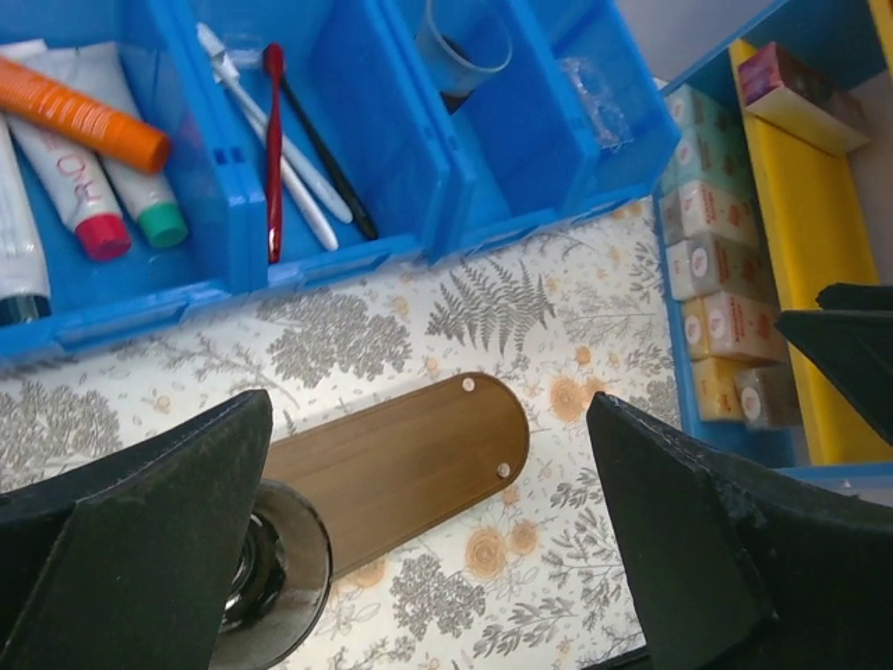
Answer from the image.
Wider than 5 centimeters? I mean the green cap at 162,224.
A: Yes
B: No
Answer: B
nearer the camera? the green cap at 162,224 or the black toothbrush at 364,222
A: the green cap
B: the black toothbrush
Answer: A
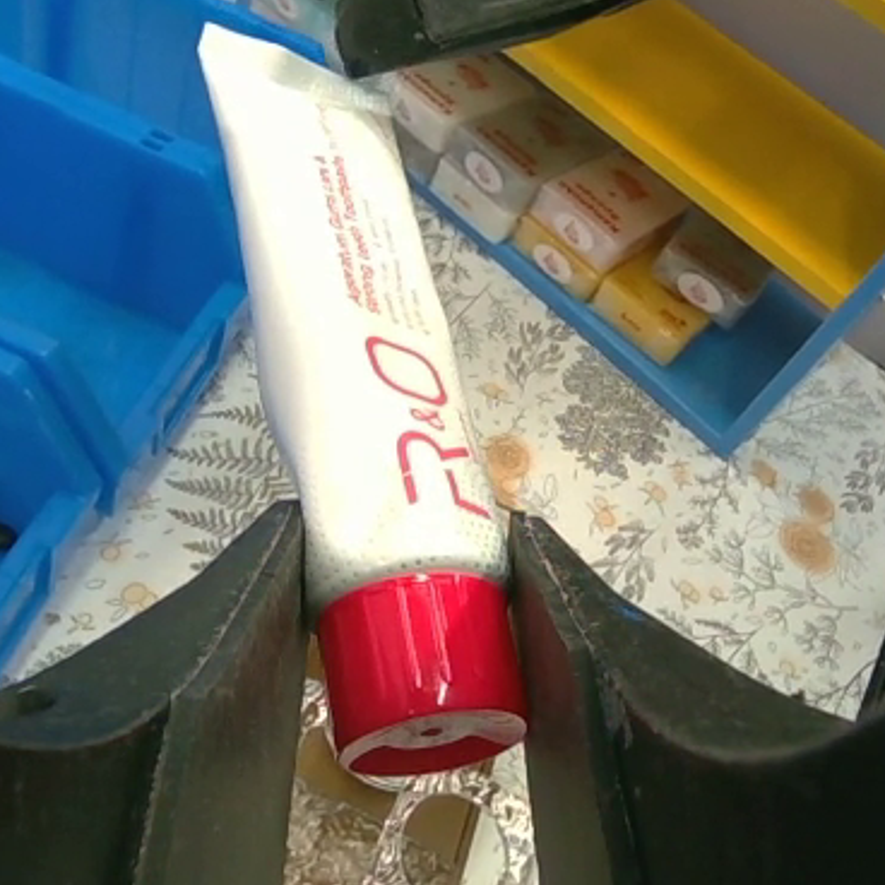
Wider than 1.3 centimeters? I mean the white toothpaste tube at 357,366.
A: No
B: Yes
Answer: B
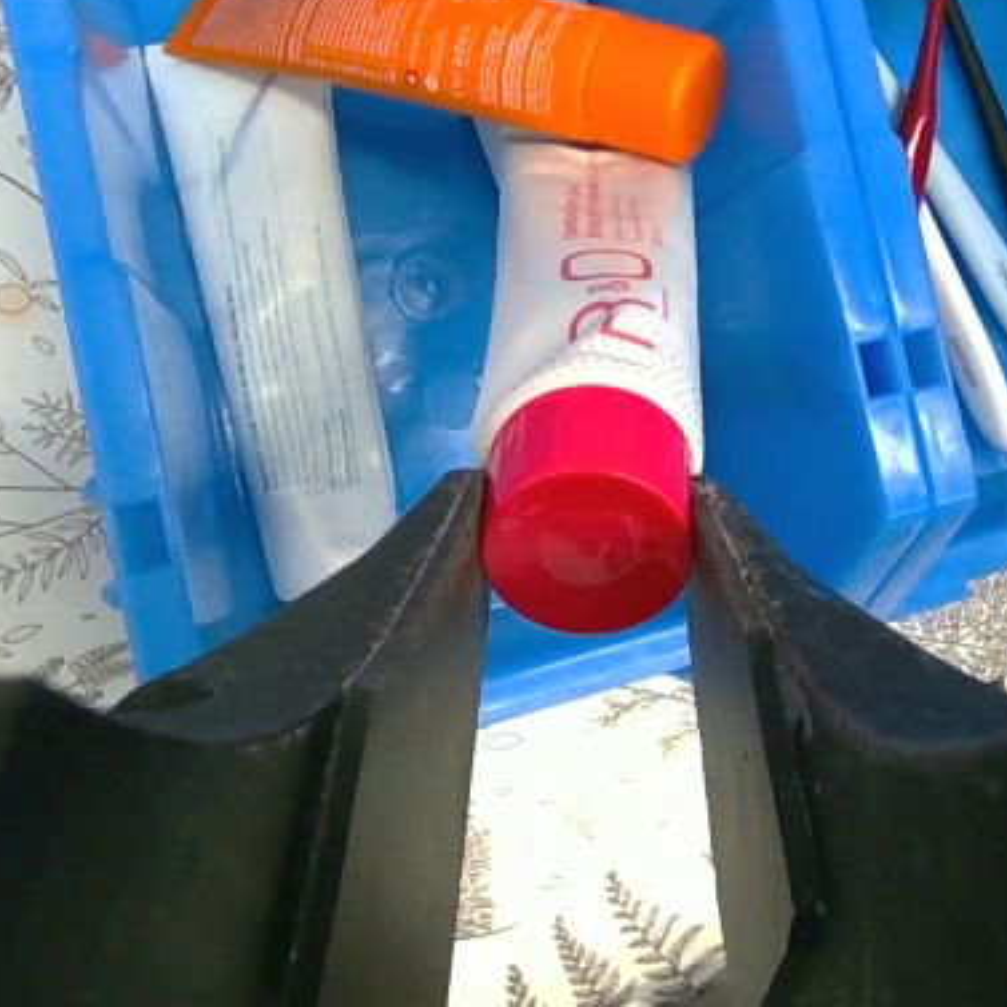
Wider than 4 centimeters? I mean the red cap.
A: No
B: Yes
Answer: A
